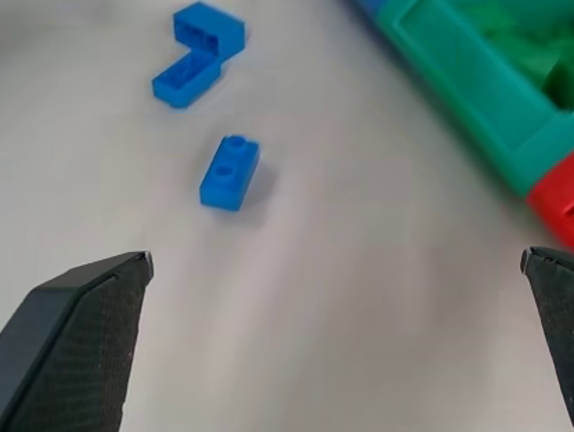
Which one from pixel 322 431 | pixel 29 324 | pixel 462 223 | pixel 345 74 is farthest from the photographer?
pixel 345 74

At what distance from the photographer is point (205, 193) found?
209 millimetres

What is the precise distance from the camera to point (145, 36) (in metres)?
0.295

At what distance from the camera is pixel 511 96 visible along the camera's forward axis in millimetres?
205

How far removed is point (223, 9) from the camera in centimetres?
31.9

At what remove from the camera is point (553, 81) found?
0.787 ft

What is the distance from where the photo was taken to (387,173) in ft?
0.765

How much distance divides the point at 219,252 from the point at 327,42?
153 mm

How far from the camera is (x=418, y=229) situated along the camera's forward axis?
21.3 cm

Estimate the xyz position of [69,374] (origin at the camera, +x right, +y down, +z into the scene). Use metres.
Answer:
(-0.027, 0.020, 0.069)

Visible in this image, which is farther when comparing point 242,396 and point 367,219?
point 367,219

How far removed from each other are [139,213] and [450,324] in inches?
4.87

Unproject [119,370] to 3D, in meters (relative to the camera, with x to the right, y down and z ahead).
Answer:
(-0.026, 0.024, 0.087)

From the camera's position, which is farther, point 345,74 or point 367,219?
point 345,74

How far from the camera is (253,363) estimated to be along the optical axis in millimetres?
175

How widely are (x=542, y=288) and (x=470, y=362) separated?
0.290 feet

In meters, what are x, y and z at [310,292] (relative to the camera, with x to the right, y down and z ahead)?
(0.008, 0.027, 0.193)

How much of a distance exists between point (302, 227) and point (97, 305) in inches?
5.45

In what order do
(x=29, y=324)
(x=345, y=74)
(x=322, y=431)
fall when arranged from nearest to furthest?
1. (x=29, y=324)
2. (x=322, y=431)
3. (x=345, y=74)

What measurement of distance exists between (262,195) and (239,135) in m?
0.038

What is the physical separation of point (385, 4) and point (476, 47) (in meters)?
0.057

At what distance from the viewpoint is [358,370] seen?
0.569 ft
